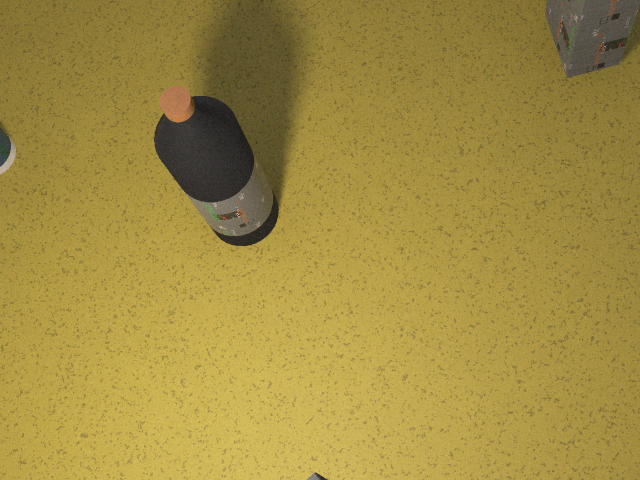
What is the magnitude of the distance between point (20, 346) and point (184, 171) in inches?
14.75

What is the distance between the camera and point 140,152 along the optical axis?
4.052 ft

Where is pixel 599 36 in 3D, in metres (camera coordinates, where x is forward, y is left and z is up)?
(1.105, -0.321, 0.234)

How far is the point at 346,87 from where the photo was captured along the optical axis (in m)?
1.225

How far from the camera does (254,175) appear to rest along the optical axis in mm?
1045

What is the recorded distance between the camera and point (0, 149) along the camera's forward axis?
1219mm

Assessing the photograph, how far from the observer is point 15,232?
1.223 metres

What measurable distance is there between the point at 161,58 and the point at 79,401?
1.505 feet

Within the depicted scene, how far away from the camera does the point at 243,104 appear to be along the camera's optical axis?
123.7cm

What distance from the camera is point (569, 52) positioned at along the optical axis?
1.143m

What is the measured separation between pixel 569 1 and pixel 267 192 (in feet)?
1.330

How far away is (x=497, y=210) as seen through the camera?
1.148m

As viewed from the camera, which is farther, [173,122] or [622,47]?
[622,47]

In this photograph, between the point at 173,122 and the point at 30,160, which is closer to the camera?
the point at 173,122

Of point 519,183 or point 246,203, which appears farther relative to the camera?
point 519,183

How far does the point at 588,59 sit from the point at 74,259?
2.216 ft

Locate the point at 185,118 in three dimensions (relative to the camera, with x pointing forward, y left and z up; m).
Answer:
(0.904, 0.127, 0.114)
